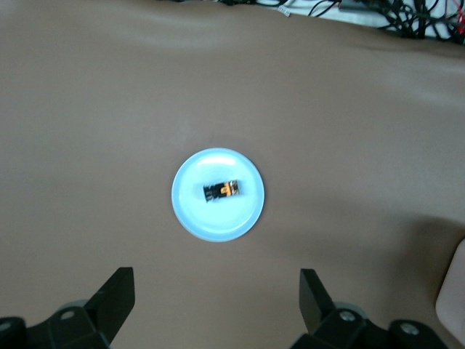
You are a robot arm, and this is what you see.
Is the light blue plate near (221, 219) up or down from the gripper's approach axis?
down
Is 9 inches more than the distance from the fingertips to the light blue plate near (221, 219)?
no
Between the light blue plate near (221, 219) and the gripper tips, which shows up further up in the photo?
the light blue plate near (221, 219)
